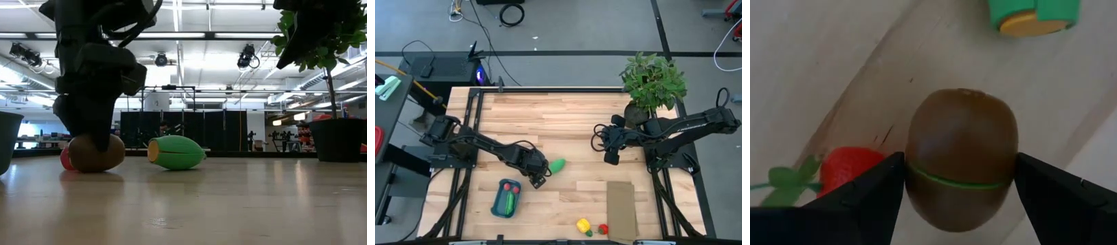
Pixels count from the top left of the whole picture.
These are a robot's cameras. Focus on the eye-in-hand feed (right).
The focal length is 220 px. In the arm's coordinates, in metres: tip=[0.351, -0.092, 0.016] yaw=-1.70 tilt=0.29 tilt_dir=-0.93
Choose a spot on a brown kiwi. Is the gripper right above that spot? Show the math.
Brown kiwi: pixel (962, 165)
Going straight down, the gripper lands at: (959, 164)
Offset right in the image ~ -0.005 m
Offset up in the image ~ 0.007 m
Image right, in the arm's axes = (cos(yaw), sin(yaw)) = (cos(-1.70), sin(-1.70)) = (-0.129, -0.992)
Image up, in the arm's axes = (-sin(yaw), cos(yaw)) = (0.992, -0.129)
Move = offset right * image right + offset up * image up = -0.005 * (-0.129, -0.992) + 0.007 * (0.992, -0.129) = (0.008, 0.004) m
New position = tip + move = (0.351, -0.092) + (0.008, 0.004) = (0.359, -0.088) m
Length of the move = sqrt(0.008**2 + 0.004**2) = 0.009 m
Lined up (within 0.02 m)? 0.009 < 0.02, so yes
